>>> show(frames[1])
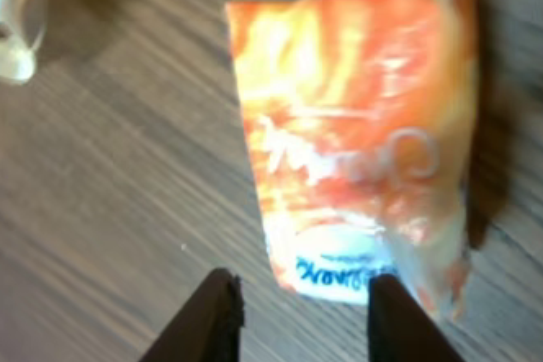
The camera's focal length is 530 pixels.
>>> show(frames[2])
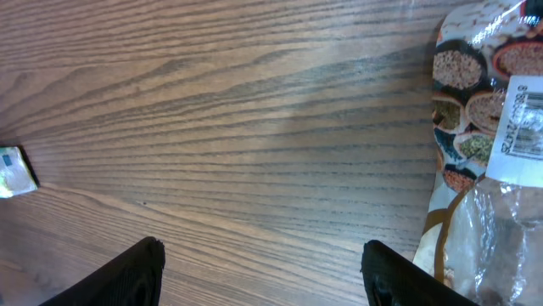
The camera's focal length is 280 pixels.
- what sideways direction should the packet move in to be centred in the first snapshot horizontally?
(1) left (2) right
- (1)
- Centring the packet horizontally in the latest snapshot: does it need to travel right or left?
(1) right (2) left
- (1)
